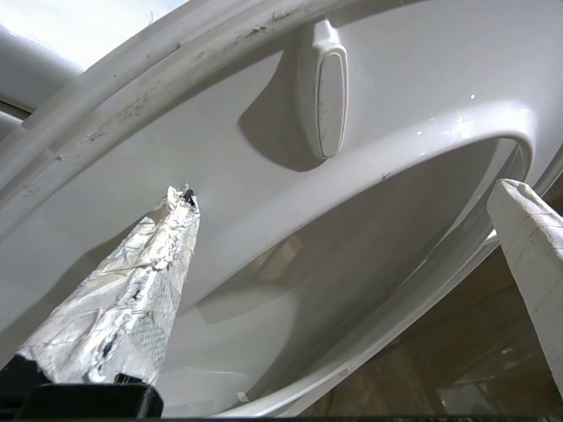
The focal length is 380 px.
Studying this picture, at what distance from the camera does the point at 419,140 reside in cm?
13.9

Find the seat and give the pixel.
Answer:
(414, 75)

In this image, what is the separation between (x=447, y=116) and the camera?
14.3 centimetres

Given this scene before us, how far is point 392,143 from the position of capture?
0.448ft

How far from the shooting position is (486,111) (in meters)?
0.151
